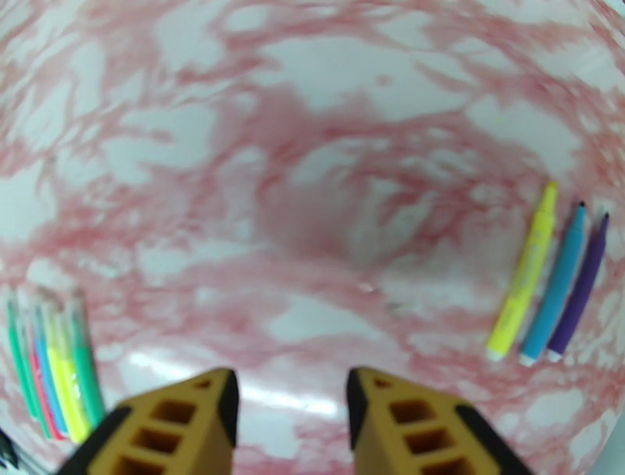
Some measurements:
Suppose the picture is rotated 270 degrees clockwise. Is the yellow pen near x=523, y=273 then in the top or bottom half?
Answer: top
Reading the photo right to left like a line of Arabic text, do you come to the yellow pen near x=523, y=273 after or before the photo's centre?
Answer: before
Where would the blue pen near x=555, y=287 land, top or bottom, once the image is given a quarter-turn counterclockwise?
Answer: top
